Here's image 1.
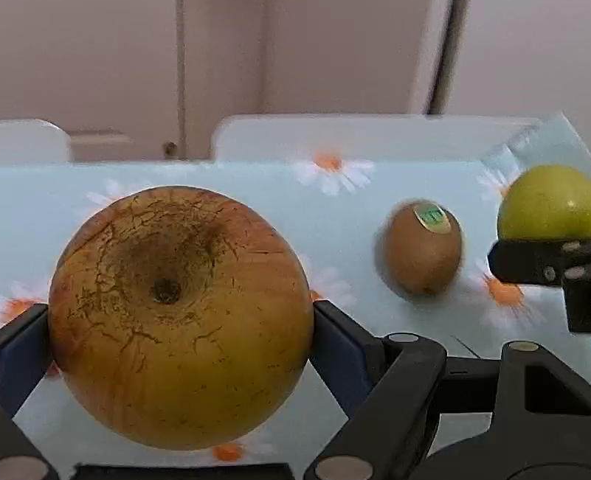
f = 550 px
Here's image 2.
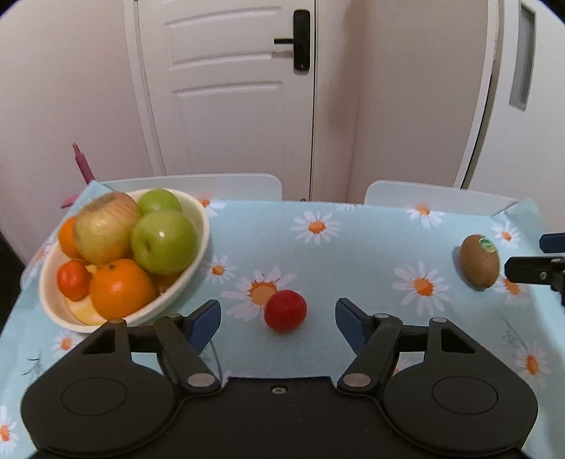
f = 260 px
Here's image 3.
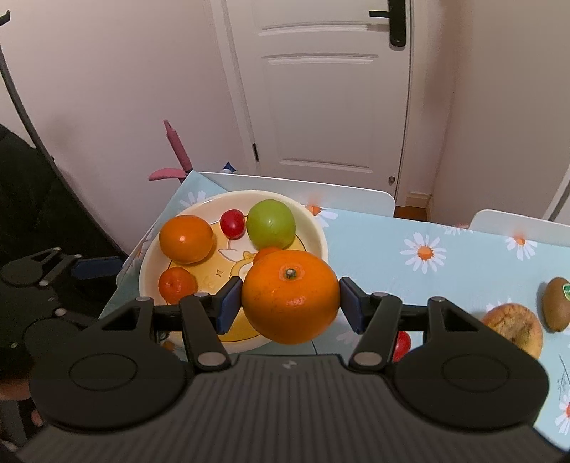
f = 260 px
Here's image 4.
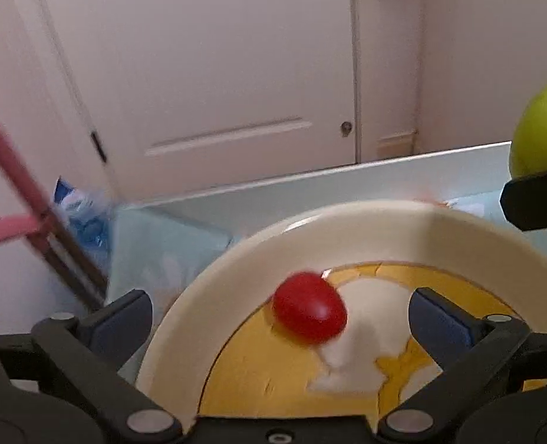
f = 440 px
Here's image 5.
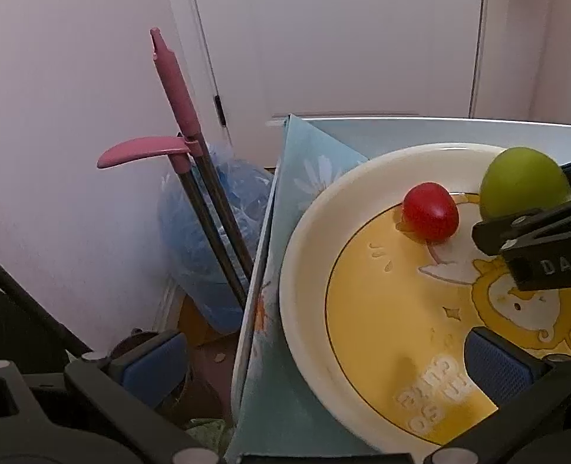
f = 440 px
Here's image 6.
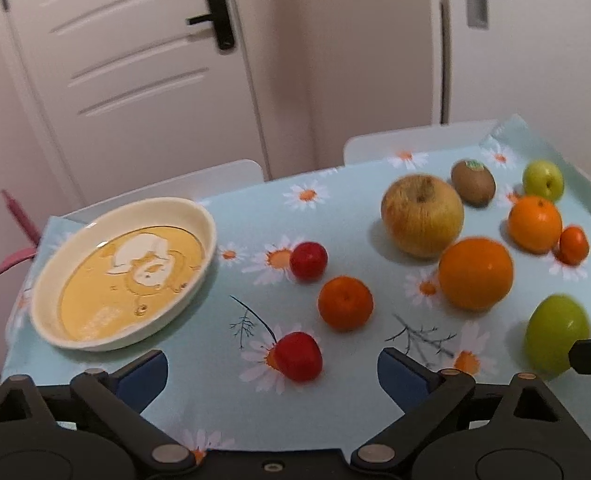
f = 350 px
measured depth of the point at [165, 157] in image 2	120.1 cm.
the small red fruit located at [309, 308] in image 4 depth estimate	19.0 cm.
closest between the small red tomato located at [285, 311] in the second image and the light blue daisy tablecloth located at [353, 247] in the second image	The small red tomato.
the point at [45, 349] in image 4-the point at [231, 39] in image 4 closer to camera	The point at [45, 349] in image 4.
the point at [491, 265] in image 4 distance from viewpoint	19.6 cm.
